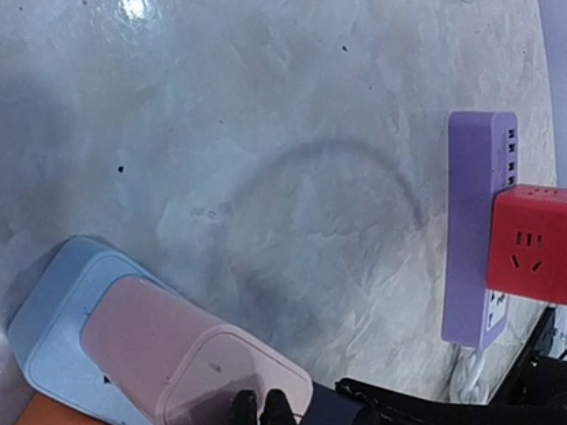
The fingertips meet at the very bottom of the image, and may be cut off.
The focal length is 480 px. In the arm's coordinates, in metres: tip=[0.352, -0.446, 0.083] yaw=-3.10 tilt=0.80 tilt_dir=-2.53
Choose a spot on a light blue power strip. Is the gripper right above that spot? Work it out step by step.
Light blue power strip: pixel (58, 369)
Where the gripper would land: (112, 317)
Offset right in the picture ≈ -0.028 m
Offset up in the picture ≈ -0.002 m
Picture right, in the arm's axes = (cos(yaw), sin(yaw)) = (cos(-3.10), sin(-3.10)) = (-0.999, -0.042)
Picture up, in the arm's axes = (-sin(yaw), cos(yaw)) = (0.042, -0.999)
Move = offset right × picture right + offset up × picture up = -0.028 × (-0.999, -0.042) + (-0.002) × (0.042, -0.999) = (0.028, 0.003) m
Goal = tip + move = (0.352, -0.446) + (0.028, 0.003) = (0.380, -0.443) m
Distance to move = √(0.028² + 0.003²) = 0.028 m
Lined up (within 0.02 m)? 0.028 ≥ 0.02, so no
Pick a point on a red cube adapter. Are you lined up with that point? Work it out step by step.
Red cube adapter: pixel (544, 230)
Where the gripper would land: (112, 317)
Offset right in the picture ≈ 0.216 m
Offset up in the picture ≈ 0.004 m
Picture right, in the arm's axes = (cos(yaw), sin(yaw)) = (cos(-3.10), sin(-3.10)) = (-0.999, -0.042)
Picture up, in the arm's axes = (-sin(yaw), cos(yaw)) = (0.042, -0.999)
Move = offset right × picture right + offset up × picture up = 0.216 × (-0.999, -0.042) + 0.004 × (0.042, -0.999) = (-0.216, -0.013) m
Goal = tip + move = (0.352, -0.446) + (-0.216, -0.013) = (0.136, -0.459) m
Distance to move = √((-0.216)² + (-0.013)²) = 0.216 m
Lined up (within 0.02 m)? 0.216 ≥ 0.02, so no
